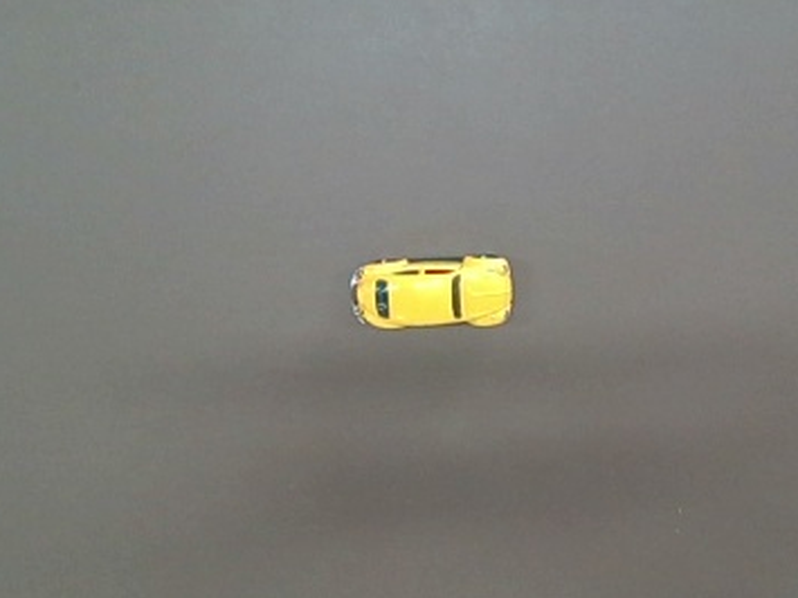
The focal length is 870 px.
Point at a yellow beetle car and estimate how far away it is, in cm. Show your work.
Position in the image: (450, 291)
Opposite edges: (351, 291), (511, 291)
Apparent size = 511 - 351 = 160 px
Physical size ~ 10.9 cm
Depth = focal length * physical size / apparent size = 870 * 10.9 / 160 = 59.3 cm
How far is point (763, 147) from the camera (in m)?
0.60
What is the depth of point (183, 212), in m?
0.60
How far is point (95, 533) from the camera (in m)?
0.65
